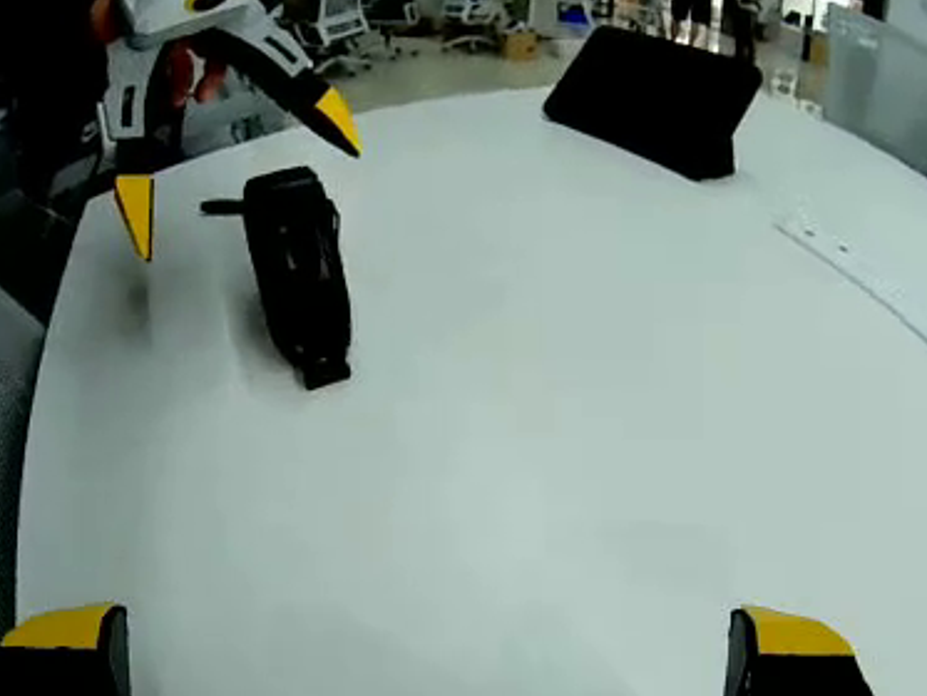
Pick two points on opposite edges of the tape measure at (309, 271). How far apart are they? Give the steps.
True size ≈ 5.1 cm
Edges: (258, 300), (341, 254)
Apparent size = √((341 - 258)² + (300 - 254)²) = 95 px
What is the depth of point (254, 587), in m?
0.18
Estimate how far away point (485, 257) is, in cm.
32.3
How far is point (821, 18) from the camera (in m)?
3.34
